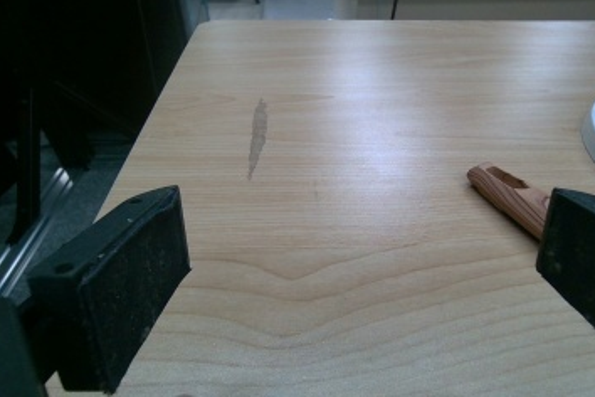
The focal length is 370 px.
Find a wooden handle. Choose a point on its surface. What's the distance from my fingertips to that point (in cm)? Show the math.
Where the fingertips would meet: at (356, 201), depth ≈ 11.2 cm
Wooden handle: at (516, 199), depth ≈ 17.3 cm
Forward = object depth - fingertip depth = 17.3 - 11.2 = 6.1 cm
Right of the fingertips ≈ 8.2 cm
Down from the fingertips ≈ 0.0 cm
Straight-line distance = √(forward² + right² + down²) = √(6.1² + 8.2² + 0.0²) = 10.2 cm
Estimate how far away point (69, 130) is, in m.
1.163
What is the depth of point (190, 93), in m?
0.274
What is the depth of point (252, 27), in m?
0.388
